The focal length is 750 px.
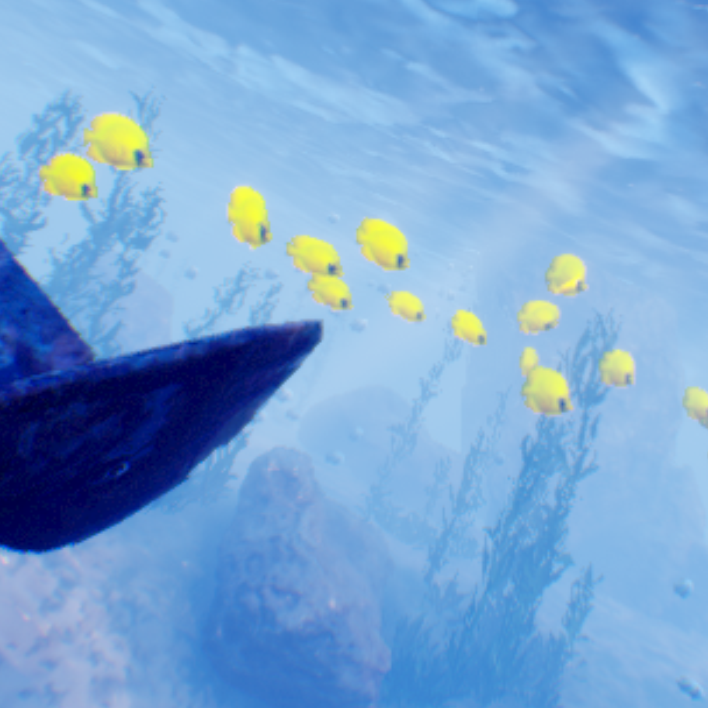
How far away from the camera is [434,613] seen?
20.0 meters

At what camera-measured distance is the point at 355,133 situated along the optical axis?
29.8 metres

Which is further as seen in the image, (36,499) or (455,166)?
(455,166)

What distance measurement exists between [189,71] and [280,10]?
11.4 meters

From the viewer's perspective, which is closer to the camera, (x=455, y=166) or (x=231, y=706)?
(x=231, y=706)

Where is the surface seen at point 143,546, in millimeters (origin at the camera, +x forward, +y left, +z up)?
(15774, 3729, -3351)

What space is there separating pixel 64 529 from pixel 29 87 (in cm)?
5422

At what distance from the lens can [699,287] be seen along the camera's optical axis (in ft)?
97.9

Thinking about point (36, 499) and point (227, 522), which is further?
point (227, 522)

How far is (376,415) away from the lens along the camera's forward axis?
3382cm

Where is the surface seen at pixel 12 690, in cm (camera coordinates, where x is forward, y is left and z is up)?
(1138, 414, -405)

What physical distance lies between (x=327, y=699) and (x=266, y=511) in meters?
4.06

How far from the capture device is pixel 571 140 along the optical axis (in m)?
20.9

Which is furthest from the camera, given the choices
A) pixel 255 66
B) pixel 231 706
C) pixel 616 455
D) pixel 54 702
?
pixel 616 455

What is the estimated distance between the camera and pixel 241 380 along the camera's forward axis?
4429mm

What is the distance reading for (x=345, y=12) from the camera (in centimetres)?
1929

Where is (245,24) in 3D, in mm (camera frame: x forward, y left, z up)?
(23389, 3480, 10669)

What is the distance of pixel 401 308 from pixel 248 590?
7.63 meters

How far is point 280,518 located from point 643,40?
12689 mm

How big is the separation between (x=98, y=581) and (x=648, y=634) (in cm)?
1845

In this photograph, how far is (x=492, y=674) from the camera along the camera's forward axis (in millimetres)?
17287

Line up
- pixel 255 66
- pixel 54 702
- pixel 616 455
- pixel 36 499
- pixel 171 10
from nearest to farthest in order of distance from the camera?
pixel 36 499 < pixel 54 702 < pixel 171 10 < pixel 255 66 < pixel 616 455

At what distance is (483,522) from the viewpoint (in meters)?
35.6
